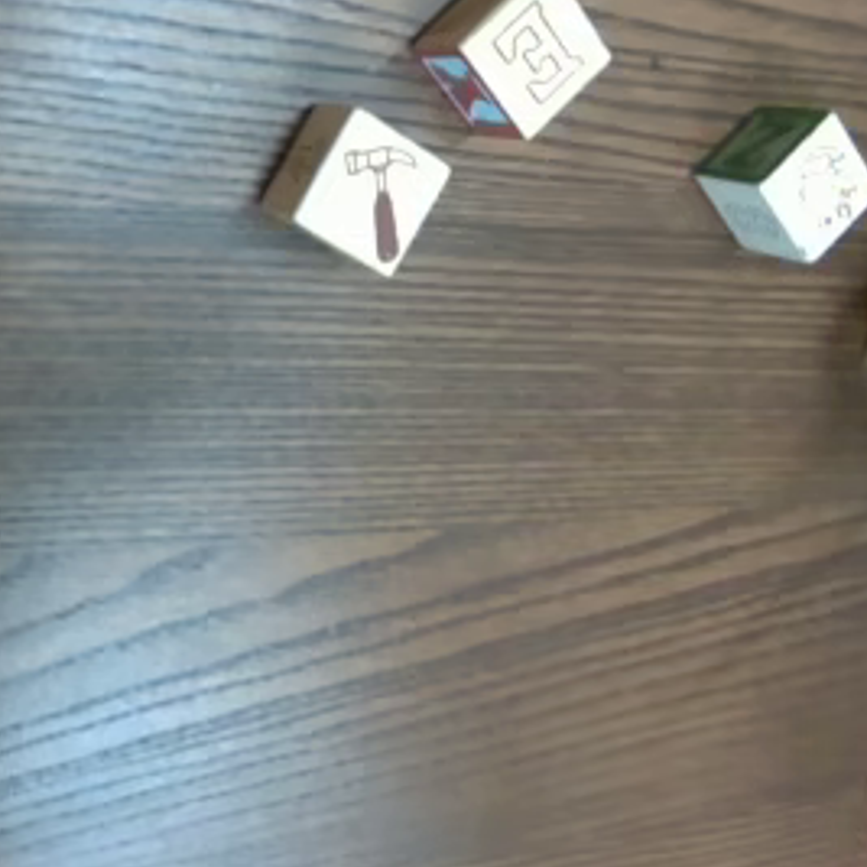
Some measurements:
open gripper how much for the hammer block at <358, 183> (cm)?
Approx. 3.6 cm.
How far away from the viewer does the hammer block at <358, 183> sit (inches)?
Approx. 9.6 in.
